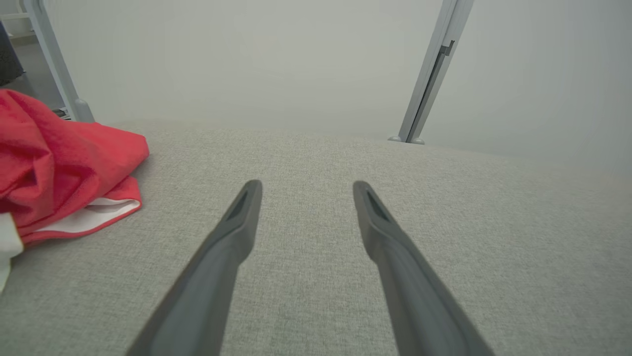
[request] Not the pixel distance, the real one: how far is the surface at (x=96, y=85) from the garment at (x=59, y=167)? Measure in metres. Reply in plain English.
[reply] I'd say 0.720 m.
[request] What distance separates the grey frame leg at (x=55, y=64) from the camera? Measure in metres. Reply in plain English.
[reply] 0.655 m from the camera.
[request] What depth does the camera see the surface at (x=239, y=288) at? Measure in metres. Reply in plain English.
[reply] I'd say 0.177 m.
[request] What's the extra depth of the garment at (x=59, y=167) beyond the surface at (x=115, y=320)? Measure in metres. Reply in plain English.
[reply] Looks like 0.030 m.
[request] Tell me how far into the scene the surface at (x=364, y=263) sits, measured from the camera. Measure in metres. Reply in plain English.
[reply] Its depth is about 0.201 m.
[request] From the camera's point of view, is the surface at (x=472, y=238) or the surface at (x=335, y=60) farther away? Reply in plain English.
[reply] That's the surface at (x=335, y=60).
